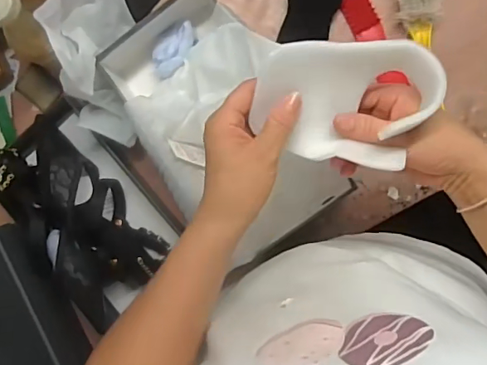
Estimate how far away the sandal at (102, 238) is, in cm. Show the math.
Endpoints: (34, 148), (145, 283)
Physical span ≈ 22.3 cm
Span in pixels = √((145 − 34)² + (283 − 148)²) = 175 px
Focal length ≈ 490 px
Depth = focal length × physical span ÷ span in pixels = 490 × 22.3 ÷ 175 = 62.4 cm
